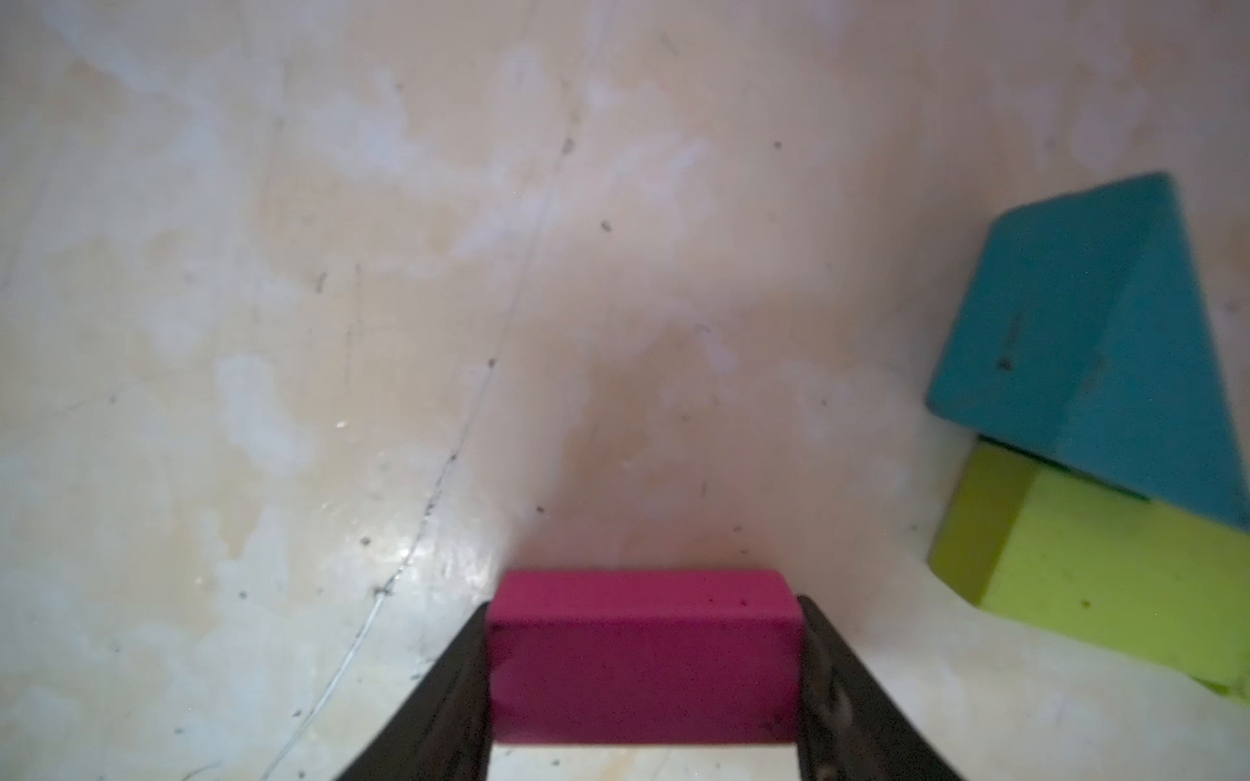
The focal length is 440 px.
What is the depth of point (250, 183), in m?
0.084
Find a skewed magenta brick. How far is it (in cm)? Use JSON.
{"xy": [627, 657], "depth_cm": 8.3}
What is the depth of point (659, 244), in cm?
8.8
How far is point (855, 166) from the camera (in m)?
0.088
